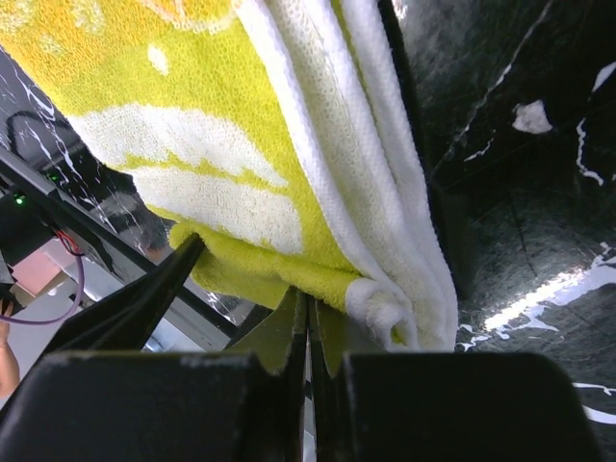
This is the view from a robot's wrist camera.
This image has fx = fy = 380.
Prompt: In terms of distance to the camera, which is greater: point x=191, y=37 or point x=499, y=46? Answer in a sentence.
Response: Point x=191, y=37 sits farther back.

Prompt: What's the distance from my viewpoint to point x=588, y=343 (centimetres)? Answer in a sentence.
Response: Its depth is about 9.8 cm.

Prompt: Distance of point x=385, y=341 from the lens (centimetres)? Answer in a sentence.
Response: It's roughly 9.8 cm from the lens.

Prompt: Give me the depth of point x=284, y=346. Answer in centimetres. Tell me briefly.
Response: About 8.0 cm from the camera.

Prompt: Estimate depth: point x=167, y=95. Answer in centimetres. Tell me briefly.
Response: About 11.0 cm from the camera.

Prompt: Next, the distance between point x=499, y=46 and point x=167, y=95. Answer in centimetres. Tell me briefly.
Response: 8.8 cm or so.

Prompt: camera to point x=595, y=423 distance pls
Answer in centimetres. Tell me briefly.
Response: Looks like 11.9 cm.

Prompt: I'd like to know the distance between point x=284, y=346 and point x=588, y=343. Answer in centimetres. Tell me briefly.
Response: Best guess: 8.1 cm.

